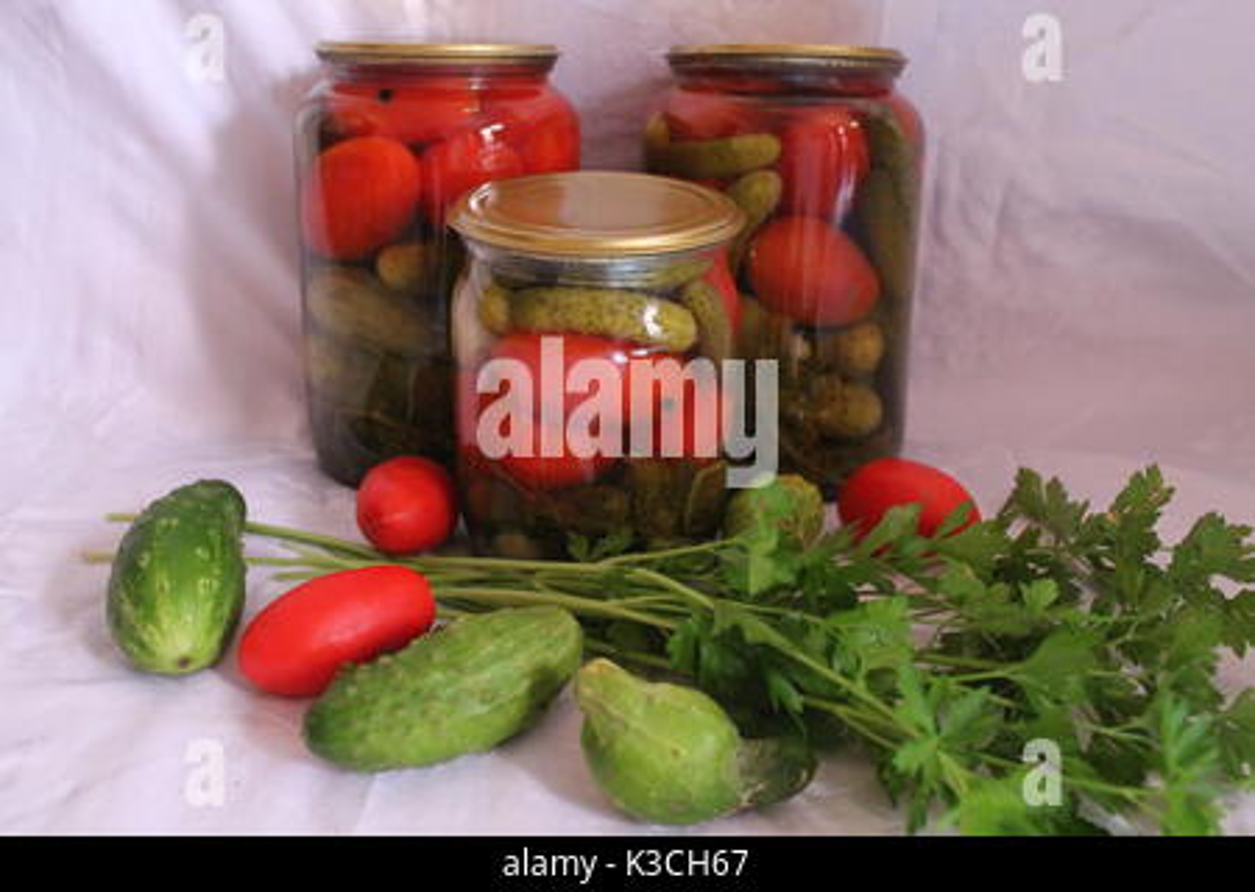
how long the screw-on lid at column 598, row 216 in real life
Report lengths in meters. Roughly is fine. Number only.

0.09

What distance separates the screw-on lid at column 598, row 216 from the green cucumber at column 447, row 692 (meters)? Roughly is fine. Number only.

0.16

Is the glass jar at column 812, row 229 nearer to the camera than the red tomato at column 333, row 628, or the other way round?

red tomato

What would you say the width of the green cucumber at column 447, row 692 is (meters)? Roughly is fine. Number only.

0.03

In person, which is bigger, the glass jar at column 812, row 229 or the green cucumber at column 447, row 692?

glass jar

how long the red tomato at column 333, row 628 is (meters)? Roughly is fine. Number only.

0.06

